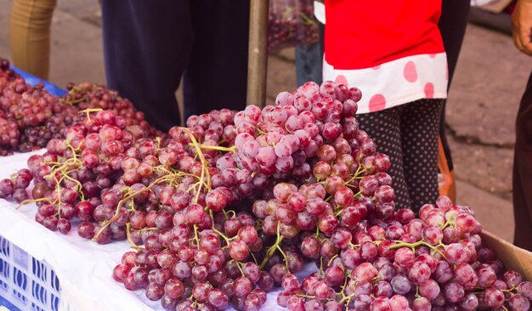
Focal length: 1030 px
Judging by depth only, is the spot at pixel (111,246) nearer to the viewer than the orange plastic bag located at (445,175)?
yep
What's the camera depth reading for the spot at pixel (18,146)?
2.66m
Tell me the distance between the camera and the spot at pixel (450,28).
2.91m
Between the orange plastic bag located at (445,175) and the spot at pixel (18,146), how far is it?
1.40m
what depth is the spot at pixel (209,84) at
3.33m
